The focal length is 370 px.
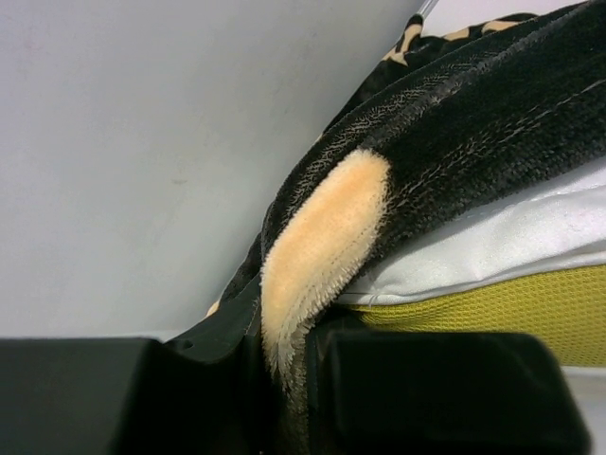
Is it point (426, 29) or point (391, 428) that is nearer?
point (391, 428)

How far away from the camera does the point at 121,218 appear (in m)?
0.56

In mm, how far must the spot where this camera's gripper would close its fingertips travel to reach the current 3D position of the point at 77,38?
427

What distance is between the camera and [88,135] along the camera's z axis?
471mm

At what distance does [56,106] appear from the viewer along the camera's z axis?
0.43 meters

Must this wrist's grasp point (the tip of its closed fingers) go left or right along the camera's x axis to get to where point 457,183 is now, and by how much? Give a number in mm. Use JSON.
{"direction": "right", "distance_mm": 43}

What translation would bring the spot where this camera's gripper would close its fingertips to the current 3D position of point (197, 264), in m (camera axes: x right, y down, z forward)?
(-0.190, 0.037, 0.549)

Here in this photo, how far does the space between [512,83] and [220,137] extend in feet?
1.73

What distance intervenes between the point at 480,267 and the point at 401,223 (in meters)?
0.04

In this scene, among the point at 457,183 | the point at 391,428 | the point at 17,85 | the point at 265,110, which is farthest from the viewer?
the point at 265,110

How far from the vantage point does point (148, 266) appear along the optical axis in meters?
0.64

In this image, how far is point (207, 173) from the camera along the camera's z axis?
0.60m

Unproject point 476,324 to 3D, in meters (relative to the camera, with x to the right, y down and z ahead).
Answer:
(0.054, 0.027, 0.114)

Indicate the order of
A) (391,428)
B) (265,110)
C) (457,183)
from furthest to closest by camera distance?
(265,110)
(457,183)
(391,428)

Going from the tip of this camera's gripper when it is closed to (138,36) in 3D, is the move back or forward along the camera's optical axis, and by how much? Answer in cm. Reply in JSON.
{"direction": "forward", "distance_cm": 29.1}

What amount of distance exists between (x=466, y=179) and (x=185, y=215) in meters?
0.58

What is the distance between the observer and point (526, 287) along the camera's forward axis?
11.1 centimetres

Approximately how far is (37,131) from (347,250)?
0.49 metres

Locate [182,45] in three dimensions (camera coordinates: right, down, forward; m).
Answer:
(-0.153, -0.244, 0.472)

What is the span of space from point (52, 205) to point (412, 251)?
531 mm

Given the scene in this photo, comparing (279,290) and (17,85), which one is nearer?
(279,290)

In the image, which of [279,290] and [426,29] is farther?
[426,29]

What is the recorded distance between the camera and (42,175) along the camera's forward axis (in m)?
0.47

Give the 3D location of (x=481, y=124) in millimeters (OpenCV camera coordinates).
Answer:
(44, -27, 90)

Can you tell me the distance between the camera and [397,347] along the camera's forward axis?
3.5 centimetres

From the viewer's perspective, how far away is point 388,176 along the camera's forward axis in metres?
0.09
